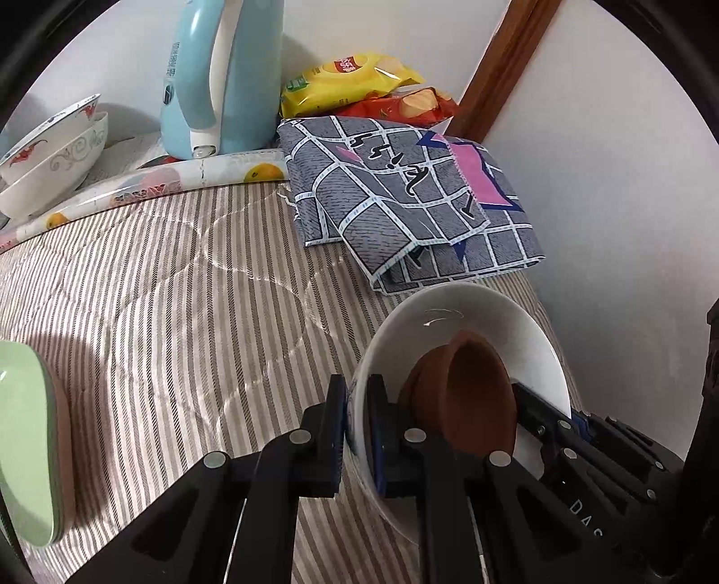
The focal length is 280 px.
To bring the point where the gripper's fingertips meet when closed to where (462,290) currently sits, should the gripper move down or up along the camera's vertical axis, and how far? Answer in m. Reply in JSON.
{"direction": "up", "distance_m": 0.045}

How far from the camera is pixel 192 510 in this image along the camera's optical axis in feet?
0.155

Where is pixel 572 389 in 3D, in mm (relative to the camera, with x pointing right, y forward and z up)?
(249, 234, -88)

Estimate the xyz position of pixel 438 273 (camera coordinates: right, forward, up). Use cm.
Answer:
(7.5, 24.1, 3.6)

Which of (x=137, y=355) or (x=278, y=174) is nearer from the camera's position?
(x=137, y=355)

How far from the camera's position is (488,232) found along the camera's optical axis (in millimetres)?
265

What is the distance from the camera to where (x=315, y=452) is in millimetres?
74

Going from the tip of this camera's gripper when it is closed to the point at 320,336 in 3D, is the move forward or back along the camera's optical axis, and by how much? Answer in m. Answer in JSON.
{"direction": "forward", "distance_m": 0.057}

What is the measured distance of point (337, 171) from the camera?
181 millimetres

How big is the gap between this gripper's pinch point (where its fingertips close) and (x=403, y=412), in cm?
4.5

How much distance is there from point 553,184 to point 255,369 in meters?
0.473

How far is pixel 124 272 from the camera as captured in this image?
164 millimetres

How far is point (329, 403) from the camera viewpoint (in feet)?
0.309

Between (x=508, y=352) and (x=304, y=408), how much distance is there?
0.125m

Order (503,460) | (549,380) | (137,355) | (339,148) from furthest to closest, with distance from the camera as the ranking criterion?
(339,148)
(137,355)
(549,380)
(503,460)

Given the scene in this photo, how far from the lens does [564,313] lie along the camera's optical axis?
352mm

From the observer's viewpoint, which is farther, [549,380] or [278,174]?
[278,174]

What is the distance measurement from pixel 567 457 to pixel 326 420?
94 millimetres

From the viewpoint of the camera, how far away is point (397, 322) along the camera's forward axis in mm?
104

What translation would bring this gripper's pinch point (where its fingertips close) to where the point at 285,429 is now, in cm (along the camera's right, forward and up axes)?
(-4.1, 2.1, -3.5)

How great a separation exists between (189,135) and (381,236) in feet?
0.735

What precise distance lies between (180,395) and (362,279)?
0.160 meters

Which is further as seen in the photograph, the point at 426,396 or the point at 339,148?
the point at 339,148

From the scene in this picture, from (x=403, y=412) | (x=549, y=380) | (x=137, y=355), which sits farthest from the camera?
(x=137, y=355)

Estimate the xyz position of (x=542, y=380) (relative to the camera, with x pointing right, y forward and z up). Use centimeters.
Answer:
(10.5, 12.5, -3.8)

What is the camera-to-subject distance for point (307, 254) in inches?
8.61
